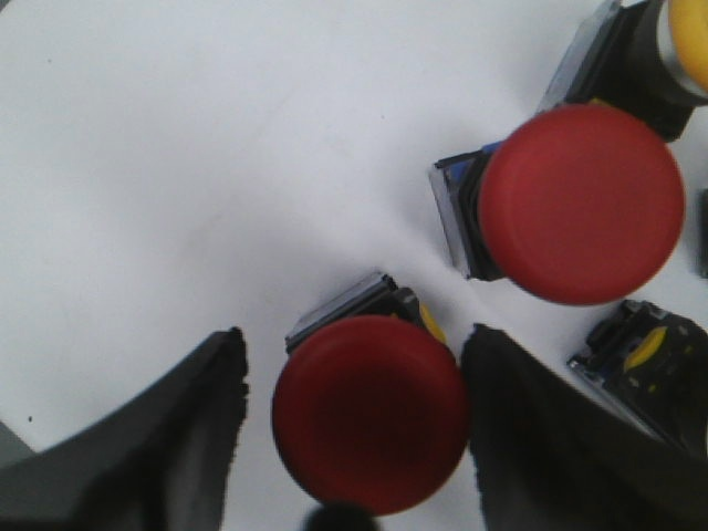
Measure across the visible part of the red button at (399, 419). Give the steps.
Actual span: about 3.8 cm
Endpoints: (275, 389), (467, 436)
Apparent span = sqrt((467 - 275)^2 + (436 - 389)^2) = 198 px
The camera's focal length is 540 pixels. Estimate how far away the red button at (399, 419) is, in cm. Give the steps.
Depth = focal length * actual span / apparent span = 540 * 3.8 / 198 = 10.4 cm
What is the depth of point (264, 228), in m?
0.178
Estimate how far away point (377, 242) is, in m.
0.179
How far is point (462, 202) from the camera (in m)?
0.149
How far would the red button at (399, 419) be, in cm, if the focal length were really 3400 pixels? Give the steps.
Depth = focal length * actual span / apparent span = 3400 * 3.8 / 198 = 65.3 cm
